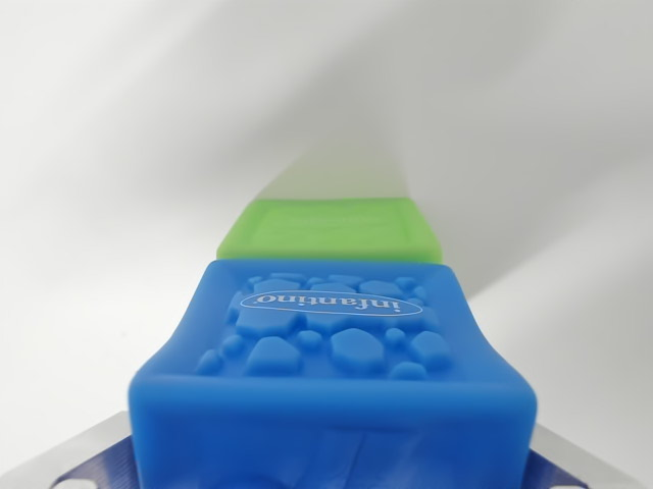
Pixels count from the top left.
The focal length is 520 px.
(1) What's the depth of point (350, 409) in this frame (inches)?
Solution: 2.8
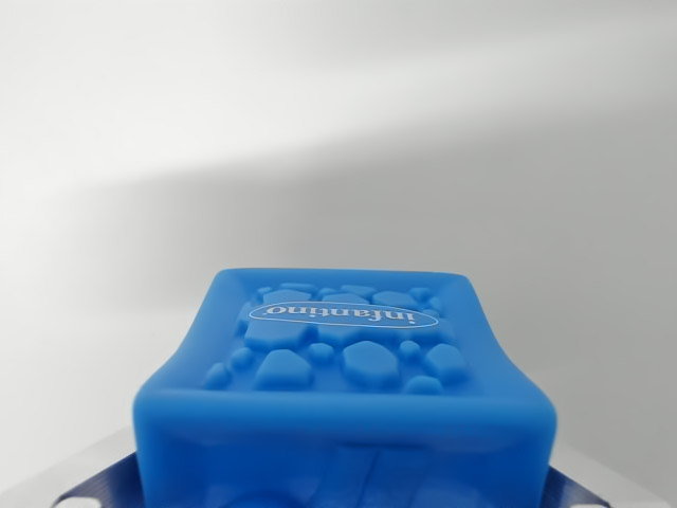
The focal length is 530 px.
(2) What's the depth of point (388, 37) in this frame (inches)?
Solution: 5.4
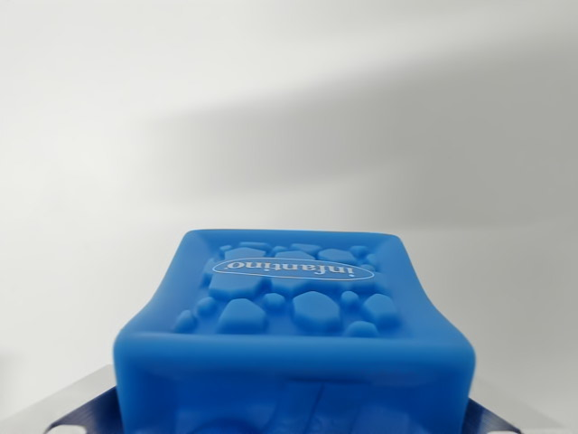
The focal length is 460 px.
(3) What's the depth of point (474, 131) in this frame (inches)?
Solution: 8.3
